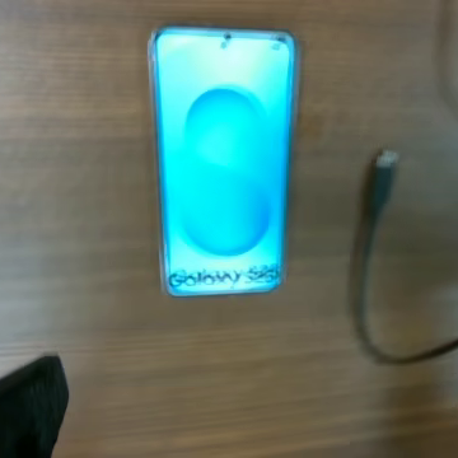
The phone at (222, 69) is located 159 millimeters from the end effector's fingertips.
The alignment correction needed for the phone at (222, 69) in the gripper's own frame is 23 millimeters to the left and 54 millimeters up.
